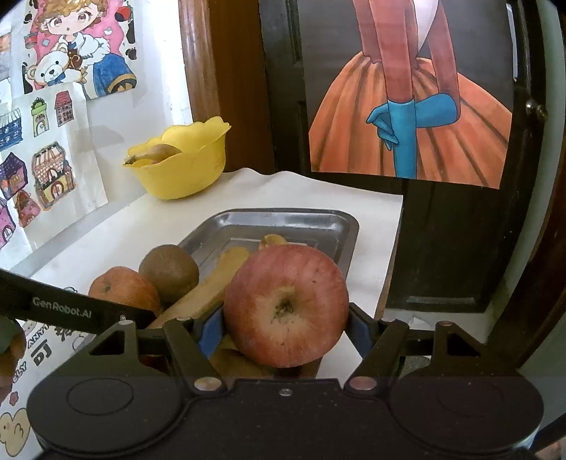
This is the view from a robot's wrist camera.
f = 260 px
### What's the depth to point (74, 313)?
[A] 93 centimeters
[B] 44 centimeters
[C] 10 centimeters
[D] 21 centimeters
C

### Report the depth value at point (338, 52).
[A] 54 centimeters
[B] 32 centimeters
A

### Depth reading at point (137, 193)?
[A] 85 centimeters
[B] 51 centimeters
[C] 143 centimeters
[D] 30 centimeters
B

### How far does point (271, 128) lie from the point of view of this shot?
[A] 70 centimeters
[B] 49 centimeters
A

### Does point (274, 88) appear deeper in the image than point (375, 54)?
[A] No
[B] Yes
B

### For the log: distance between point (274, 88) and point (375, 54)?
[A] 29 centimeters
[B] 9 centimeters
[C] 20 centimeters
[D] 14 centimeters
A

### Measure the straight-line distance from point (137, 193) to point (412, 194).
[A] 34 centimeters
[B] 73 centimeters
B

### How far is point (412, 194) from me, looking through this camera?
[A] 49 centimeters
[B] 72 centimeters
B

